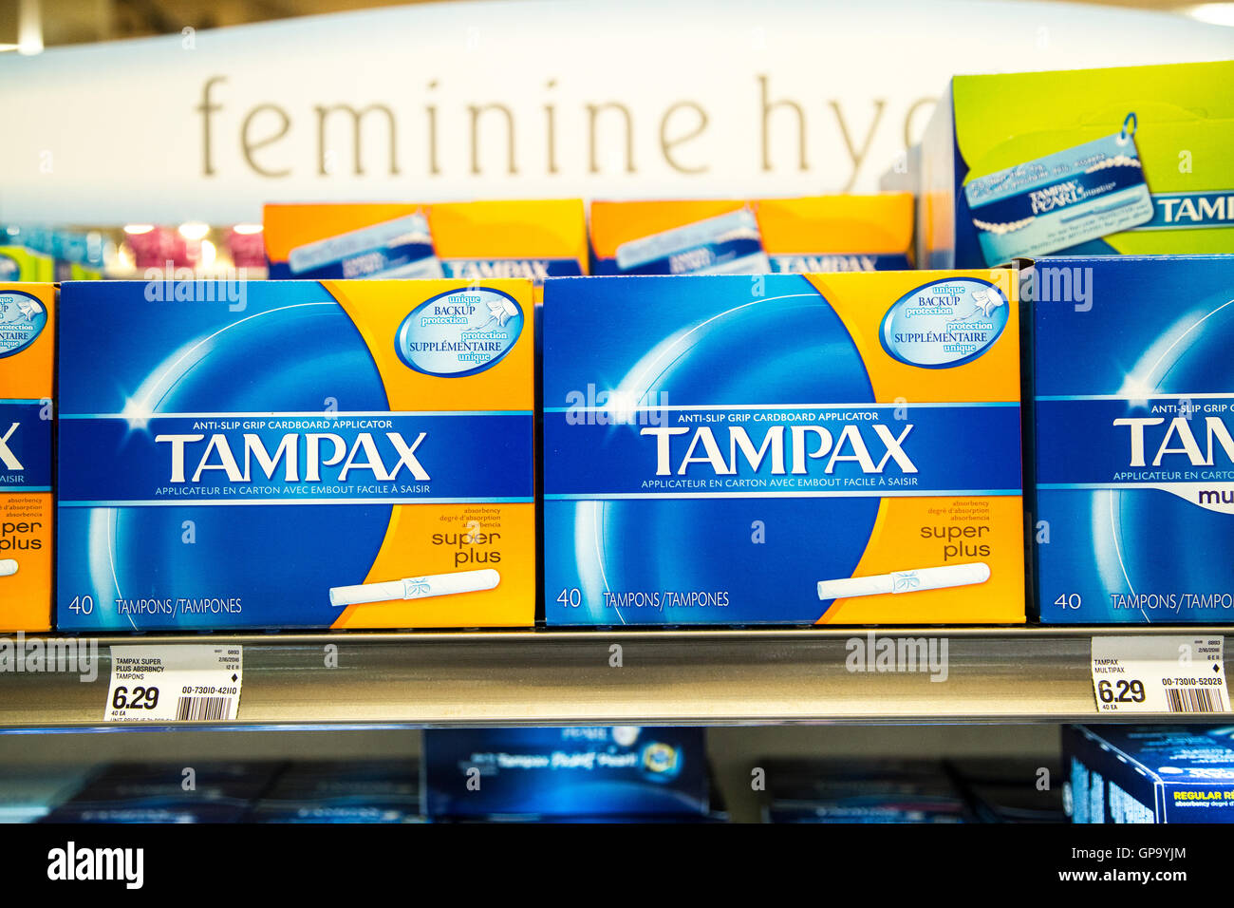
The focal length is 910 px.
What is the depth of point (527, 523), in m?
0.34
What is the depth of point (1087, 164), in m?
0.38
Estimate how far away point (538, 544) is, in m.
0.35
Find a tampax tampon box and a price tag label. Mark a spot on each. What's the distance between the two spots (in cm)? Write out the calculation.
Tampax tampon box: pixel (784, 450), depth ≈ 34.2 cm
Price tag label: pixel (174, 683), depth ≈ 33.5 cm
Difference across the image ≈ 24.1 cm
Depth difference = 34.2 - 33.5 = 0.7 cm
Distance = √(difference across the image² + depth difference²) = √(24.1² + 0.7²) = 24.1 cm
